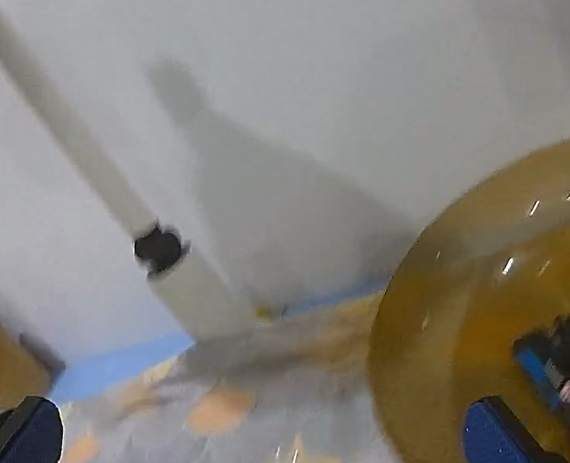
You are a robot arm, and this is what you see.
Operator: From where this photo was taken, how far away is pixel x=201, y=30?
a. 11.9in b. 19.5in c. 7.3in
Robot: a
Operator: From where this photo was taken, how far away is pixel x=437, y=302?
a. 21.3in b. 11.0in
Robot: b
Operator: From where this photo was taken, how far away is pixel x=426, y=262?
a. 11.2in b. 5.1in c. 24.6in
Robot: a
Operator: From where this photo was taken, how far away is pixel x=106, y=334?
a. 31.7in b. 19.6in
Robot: b
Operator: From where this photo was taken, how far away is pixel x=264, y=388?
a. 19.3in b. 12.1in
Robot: b
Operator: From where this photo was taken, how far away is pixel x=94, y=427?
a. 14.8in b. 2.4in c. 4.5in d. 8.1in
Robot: a
